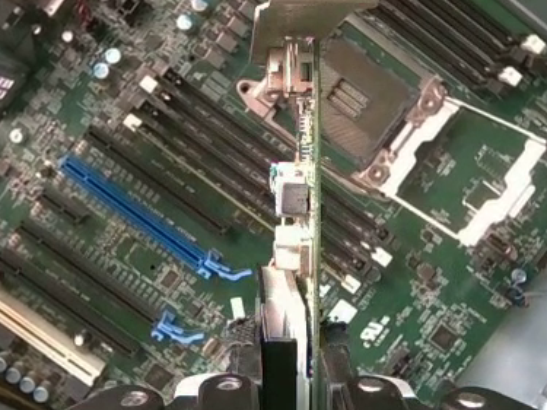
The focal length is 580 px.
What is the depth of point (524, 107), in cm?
31.2
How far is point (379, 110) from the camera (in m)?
0.307
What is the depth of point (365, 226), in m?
0.309
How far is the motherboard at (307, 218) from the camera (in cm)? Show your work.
Real span ≈ 29.4 cm
Endpoints: (35, 35), (486, 339)
Span in the image = sqrt((486 - 35)^2 + (339 - 35)^2) = 544 px
Distance from the camera = focal length * real span / span in the image = 580 * 29.4 / 544 = 31.3 cm
